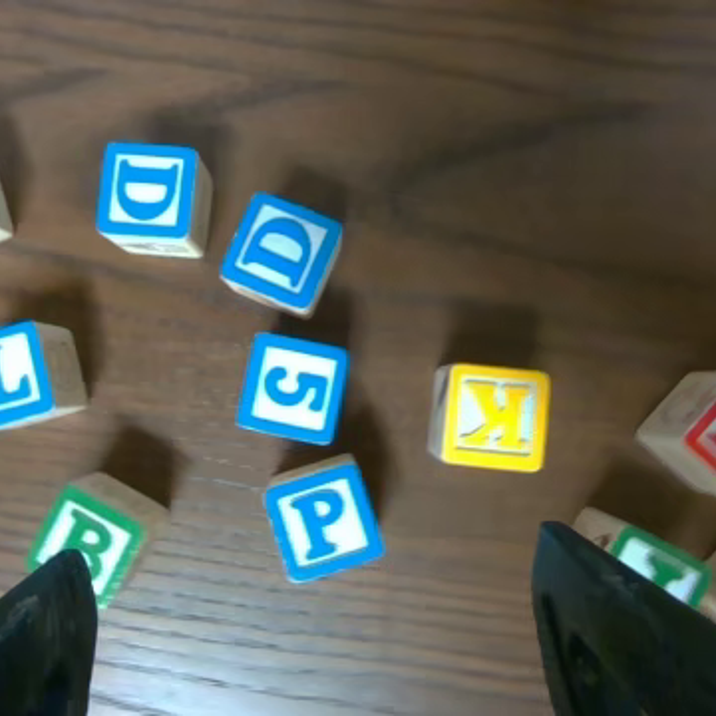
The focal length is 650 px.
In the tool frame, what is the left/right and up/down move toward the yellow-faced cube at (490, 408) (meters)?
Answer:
Move the gripper 0.060 meters to the right and 0.025 meters down.
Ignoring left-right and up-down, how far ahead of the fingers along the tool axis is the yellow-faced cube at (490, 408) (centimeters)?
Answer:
Approx. 10.0 centimeters.
